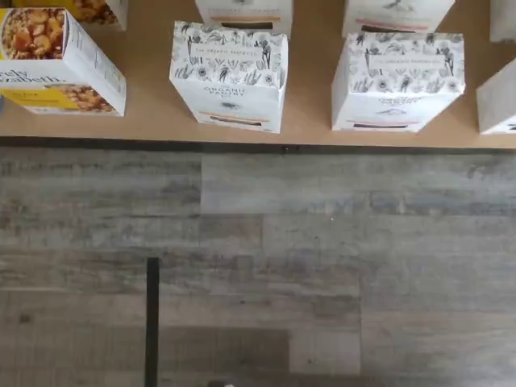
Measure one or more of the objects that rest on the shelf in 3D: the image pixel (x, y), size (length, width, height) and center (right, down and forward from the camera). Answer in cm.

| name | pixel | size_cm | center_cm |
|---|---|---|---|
| white patterned box | [383, 81] | [12.4, 6.5, 18.5] | [15.6, -12.3, 60.0] |
| white patterned box | [225, 76] | [12.4, 6.4, 19.1] | [-2.6, -12.9, 60.6] |

